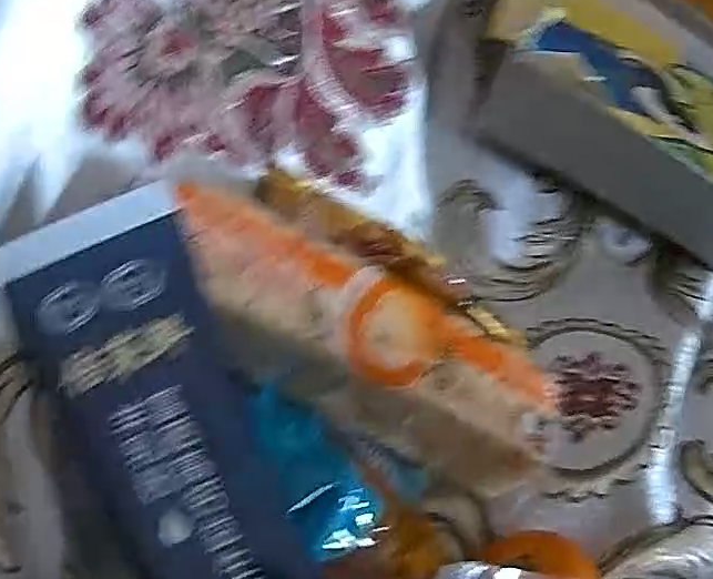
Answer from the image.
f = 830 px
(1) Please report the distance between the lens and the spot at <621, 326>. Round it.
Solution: 12 inches
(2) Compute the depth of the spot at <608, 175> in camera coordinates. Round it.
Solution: 12 inches
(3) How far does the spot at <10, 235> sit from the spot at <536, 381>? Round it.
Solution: 6 inches
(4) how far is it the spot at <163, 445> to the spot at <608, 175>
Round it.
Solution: 9 inches
